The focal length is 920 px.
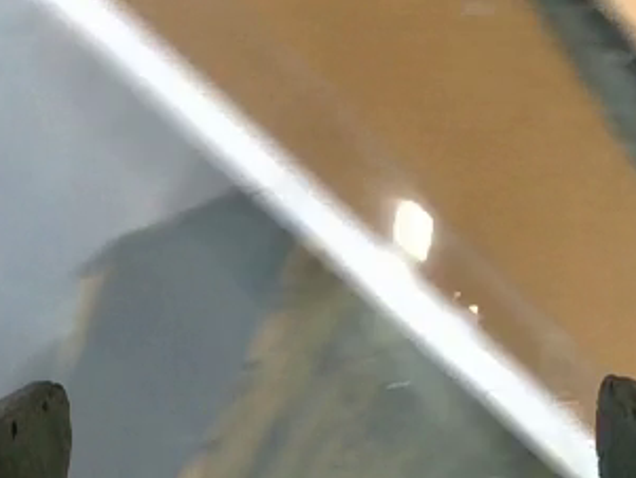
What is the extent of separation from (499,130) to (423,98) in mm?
20

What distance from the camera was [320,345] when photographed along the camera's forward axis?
0.819 feet

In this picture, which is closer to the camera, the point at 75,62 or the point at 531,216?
the point at 531,216

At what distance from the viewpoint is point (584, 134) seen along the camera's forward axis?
8.67 inches

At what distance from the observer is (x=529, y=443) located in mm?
241

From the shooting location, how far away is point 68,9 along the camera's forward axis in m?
0.246

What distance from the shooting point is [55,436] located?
141 mm

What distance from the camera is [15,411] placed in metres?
0.124

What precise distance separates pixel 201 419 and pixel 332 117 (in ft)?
0.314

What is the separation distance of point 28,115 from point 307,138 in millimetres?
80

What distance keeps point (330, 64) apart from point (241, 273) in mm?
61

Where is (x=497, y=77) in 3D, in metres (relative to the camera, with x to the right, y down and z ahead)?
(0.044, -0.039, 0.222)

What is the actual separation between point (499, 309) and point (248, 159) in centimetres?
7.6

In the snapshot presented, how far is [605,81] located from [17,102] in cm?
15.6

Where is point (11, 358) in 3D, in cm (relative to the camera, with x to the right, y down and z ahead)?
(-9.2, 3.6, 27.5)

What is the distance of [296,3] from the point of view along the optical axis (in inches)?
9.05

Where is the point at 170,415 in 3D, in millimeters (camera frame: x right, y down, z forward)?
(-43, 52, 266)

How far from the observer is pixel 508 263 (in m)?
0.232

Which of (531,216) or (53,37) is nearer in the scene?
(531,216)

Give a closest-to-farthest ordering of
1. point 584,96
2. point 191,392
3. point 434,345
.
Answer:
1. point 584,96
2. point 434,345
3. point 191,392

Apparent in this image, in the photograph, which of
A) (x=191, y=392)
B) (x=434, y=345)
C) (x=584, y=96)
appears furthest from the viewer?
(x=191, y=392)

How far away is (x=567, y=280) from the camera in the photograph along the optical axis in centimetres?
22.9

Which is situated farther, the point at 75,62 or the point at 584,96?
the point at 75,62
